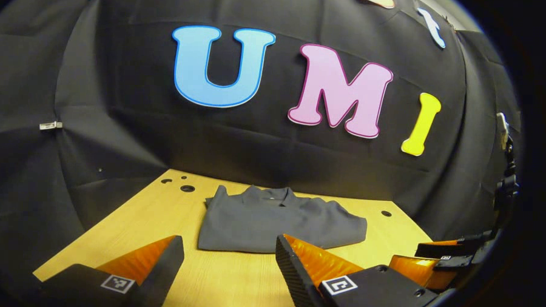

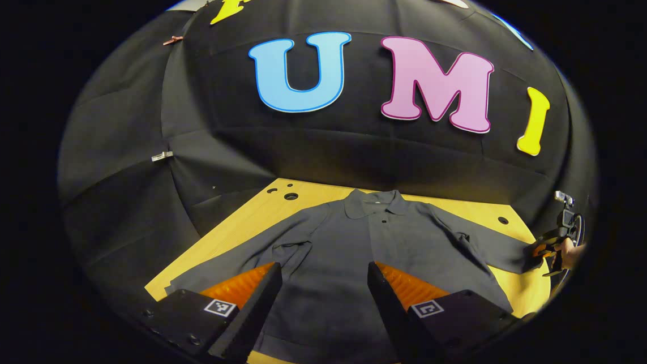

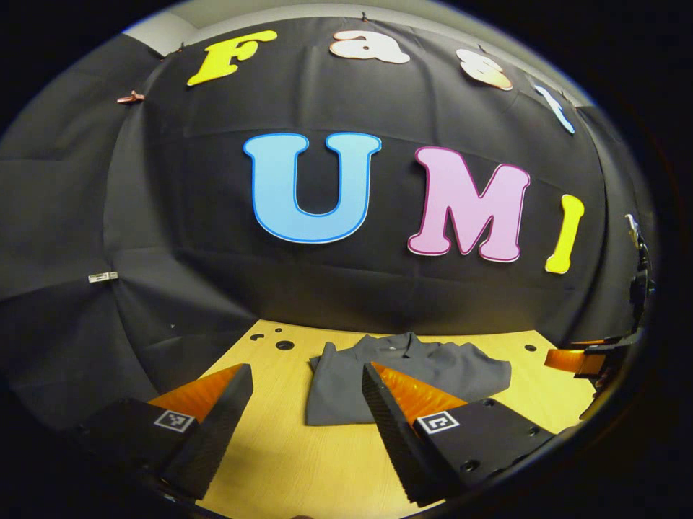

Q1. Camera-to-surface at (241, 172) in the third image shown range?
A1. It's roughly 53 cm from the lens.

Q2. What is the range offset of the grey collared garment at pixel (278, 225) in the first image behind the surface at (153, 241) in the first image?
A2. Depth difference is 18 cm.

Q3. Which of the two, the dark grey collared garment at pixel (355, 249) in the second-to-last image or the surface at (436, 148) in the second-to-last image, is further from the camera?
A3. The surface at (436, 148) in the second-to-last image is deeper.

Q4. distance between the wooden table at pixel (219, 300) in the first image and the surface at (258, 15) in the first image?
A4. Roughly 83 cm.

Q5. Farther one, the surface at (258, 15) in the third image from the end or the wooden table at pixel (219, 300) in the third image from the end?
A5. The surface at (258, 15) in the third image from the end sits farther back.

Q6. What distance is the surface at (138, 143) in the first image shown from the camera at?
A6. About 65 cm from the camera.

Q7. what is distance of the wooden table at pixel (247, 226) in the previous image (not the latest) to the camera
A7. Estimated at 50 cm.

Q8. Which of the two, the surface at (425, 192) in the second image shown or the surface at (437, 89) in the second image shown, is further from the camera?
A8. The surface at (425, 192) in the second image shown, by depth.

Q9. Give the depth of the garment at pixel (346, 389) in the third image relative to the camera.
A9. Maybe 43 cm.

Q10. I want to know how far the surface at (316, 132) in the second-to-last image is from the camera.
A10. Its depth is about 57 cm.

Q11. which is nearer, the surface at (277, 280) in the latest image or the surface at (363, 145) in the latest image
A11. Pretty sure it's the surface at (363, 145) in the latest image.

